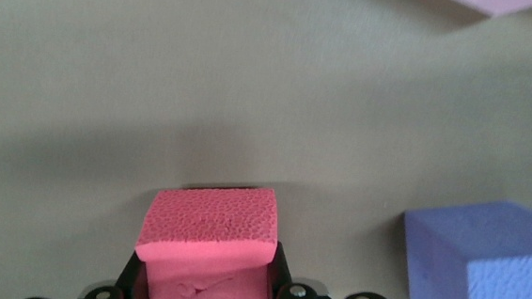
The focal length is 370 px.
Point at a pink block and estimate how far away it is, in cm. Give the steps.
Location: (207, 243)
Opposite edges: (148, 270), (266, 270)
Size in pixels = 266 − 148 = 118 px
Real size ≈ 4.5 cm
Distance from the camera = focal length × real size / size in pixels = 370 × 4.5 / 118 = 14.1 cm
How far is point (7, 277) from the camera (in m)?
0.218
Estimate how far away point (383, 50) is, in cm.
19.6
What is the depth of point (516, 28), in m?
0.192
